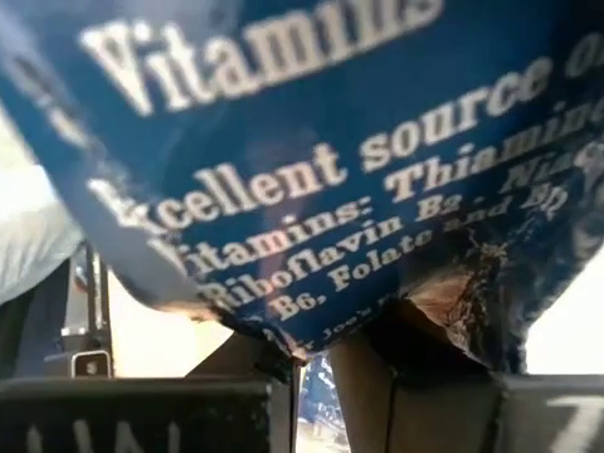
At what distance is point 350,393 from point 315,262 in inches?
1.30

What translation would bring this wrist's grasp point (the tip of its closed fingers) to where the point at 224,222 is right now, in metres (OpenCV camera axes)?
(-0.017, -0.020, -0.054)

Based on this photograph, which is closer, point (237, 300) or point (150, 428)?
point (150, 428)

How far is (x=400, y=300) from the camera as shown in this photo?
81 mm

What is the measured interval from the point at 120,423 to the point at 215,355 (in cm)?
3.0

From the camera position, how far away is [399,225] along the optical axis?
0.210 ft

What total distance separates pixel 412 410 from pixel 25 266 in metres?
0.751

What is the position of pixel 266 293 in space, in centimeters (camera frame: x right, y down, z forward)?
(-0.6, 1.1, 6.7)

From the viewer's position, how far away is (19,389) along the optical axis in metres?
0.033

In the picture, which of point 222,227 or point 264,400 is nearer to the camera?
point 264,400

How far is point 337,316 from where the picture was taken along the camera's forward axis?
0.247 ft

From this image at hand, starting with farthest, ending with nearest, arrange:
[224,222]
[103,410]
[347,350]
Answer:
[347,350] > [224,222] > [103,410]

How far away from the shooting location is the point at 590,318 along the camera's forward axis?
32.4 cm

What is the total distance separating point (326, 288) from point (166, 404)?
0.039m

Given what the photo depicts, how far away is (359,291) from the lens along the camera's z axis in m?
0.073

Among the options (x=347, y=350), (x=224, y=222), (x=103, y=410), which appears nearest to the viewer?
(x=103, y=410)

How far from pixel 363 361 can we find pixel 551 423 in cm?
3.7

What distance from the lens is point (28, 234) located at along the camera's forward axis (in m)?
0.637

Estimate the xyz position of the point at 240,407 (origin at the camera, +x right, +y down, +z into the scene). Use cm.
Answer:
(-0.5, 1.5, 3.5)

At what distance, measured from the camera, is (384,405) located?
6.3cm

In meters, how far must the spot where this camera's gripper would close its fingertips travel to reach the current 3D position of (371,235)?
0.049

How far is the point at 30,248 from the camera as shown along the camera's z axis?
0.642 meters

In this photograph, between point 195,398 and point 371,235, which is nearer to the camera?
point 195,398

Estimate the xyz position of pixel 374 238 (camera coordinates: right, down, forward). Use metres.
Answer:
(0.011, 0.002, 0.064)
